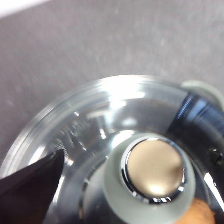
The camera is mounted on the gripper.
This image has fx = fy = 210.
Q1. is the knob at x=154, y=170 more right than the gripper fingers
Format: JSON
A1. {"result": true}

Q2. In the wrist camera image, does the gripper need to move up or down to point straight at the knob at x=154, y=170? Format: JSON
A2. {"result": "down"}

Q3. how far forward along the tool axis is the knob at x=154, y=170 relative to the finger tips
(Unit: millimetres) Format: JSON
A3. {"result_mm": 6}

